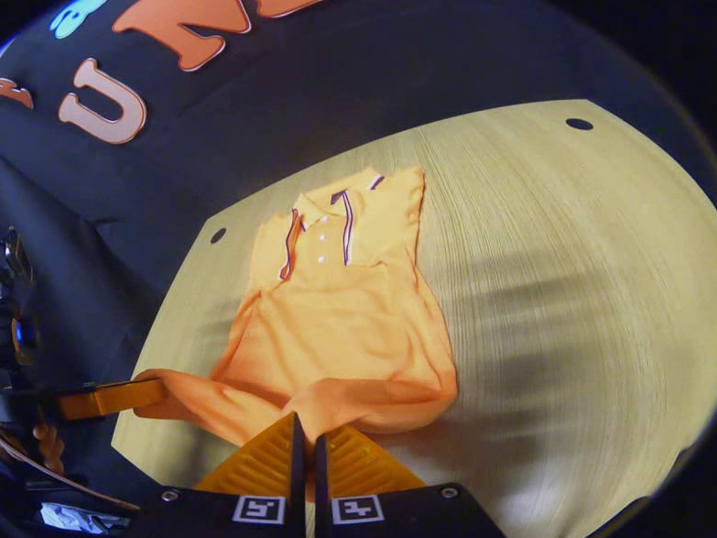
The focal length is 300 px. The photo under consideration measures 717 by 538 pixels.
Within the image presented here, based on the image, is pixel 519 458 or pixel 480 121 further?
pixel 480 121

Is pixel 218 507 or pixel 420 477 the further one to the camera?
pixel 420 477

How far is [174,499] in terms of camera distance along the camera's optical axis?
4.5cm

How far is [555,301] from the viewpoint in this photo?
213 mm

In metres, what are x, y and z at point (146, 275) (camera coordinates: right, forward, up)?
(-0.766, 0.874, -0.010)

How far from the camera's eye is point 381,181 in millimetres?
452

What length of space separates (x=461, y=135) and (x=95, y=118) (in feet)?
2.706

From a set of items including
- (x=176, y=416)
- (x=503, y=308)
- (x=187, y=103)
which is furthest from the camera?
(x=187, y=103)

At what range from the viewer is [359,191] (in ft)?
1.499

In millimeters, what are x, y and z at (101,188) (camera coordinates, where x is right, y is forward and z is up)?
(-743, 596, 307)

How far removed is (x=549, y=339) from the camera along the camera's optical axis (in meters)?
0.196

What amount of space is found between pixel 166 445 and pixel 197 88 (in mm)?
736

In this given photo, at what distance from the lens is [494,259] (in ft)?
0.890

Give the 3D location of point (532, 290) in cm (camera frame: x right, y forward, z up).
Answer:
(15.8, 23.1, -1.7)

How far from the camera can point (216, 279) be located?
0.505 metres

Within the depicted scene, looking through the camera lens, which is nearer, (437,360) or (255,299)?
(437,360)

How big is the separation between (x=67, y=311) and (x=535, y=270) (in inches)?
49.30

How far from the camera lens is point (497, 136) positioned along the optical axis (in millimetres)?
413

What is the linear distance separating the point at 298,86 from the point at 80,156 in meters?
0.650

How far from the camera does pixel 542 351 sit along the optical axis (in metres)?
0.193

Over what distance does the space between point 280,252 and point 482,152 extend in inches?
14.34

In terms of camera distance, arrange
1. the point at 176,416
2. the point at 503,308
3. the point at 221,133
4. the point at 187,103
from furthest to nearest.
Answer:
the point at 221,133 > the point at 187,103 > the point at 503,308 > the point at 176,416

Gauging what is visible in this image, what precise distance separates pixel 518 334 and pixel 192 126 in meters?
0.731
